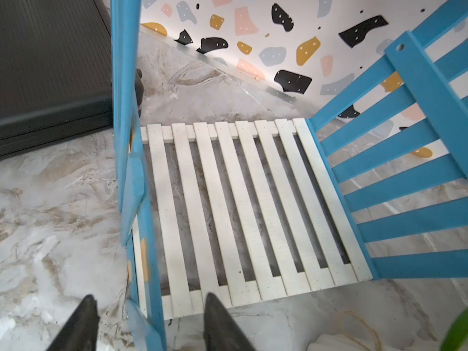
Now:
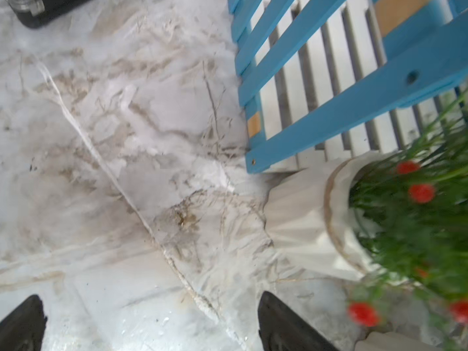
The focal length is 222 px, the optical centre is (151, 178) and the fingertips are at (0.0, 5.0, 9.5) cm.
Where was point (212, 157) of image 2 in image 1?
[108, 340]
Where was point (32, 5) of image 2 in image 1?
out of view
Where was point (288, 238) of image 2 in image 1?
out of view
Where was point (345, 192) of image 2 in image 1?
out of view
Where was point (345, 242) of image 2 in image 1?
out of view
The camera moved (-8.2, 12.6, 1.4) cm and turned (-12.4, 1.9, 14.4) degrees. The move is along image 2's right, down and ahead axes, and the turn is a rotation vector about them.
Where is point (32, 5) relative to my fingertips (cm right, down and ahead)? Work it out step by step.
In image 1: out of view, so can't triangulate
Depth ≈ 21.1 cm
Right of the camera ≈ -11.3 cm
Down from the camera ≈ -15.5 cm
From the fingertips = (right, down, depth) - fingertips = (-11.3, -15.5, 21.1) - (0.0, 5.0, 9.5) = (-11.3, -20.5, 11.6) cm
Would the fingertips close on that exact spot? no
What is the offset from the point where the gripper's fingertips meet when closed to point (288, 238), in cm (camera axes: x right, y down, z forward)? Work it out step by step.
In image 1: out of view, so can't triangulate
Depth ≈ 19.3 cm
Right of the camera ≈ 12.0 cm
Down from the camera ≈ 4.9 cm
From the fingertips = (right, down, depth) - fingertips = (12.0, 4.9, 19.3) - (0.0, 5.0, 9.5) = (12.0, -0.1, 9.8) cm
Would the fingertips close on that exact spot? no
